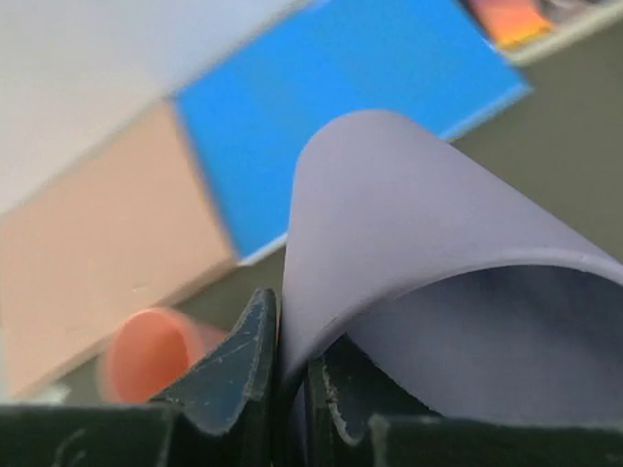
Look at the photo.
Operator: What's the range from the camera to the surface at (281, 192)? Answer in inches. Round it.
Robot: 21 inches.
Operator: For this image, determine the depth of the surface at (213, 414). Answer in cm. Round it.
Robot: 7 centimetres.
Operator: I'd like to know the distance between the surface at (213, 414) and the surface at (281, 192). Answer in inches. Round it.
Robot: 19 inches.
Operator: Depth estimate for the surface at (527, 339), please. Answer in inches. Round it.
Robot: 6 inches.
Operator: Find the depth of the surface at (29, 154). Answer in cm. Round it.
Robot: 61 centimetres.
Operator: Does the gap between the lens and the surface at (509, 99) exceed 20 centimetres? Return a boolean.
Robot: True
